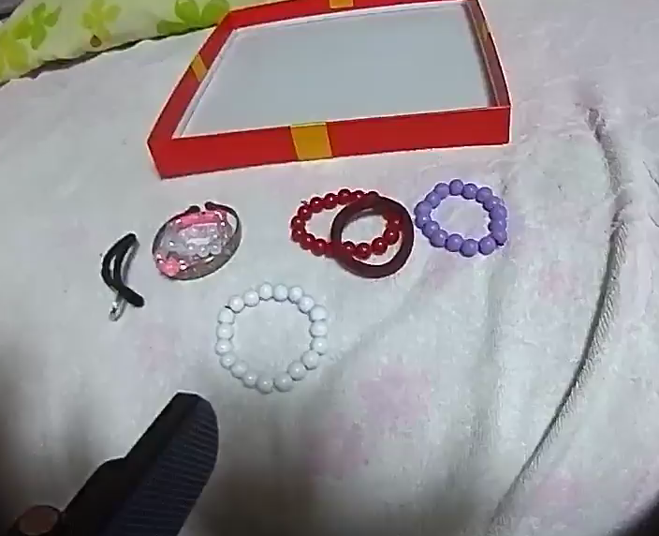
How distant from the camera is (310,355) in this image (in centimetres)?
30.2

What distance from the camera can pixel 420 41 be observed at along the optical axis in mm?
505

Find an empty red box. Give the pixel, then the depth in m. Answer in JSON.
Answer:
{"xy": [330, 141], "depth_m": 0.393}

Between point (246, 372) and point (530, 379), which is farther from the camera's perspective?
point (246, 372)

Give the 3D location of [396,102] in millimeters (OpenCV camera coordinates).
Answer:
(50, -129, 437)

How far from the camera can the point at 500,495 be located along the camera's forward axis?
0.261 meters

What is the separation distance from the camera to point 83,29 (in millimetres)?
662

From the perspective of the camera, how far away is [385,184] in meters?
0.375

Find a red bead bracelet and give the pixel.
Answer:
[318, 216]

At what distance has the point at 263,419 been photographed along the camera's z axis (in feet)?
0.952

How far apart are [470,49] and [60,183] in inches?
15.24

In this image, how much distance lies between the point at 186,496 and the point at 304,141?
32.1 cm

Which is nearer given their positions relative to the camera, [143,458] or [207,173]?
[143,458]

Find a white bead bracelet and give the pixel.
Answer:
(271,335)

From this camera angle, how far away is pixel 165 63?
603 millimetres

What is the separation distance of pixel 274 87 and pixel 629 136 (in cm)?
29.9

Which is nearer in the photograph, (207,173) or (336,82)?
(207,173)

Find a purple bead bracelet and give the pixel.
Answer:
(463,216)

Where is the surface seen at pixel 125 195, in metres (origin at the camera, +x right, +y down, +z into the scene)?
(-0.163, -0.054, 0.433)

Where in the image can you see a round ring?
(197, 242)

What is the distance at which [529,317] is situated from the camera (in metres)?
0.289

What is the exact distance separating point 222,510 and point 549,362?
0.188 metres

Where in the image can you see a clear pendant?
[122, 273]
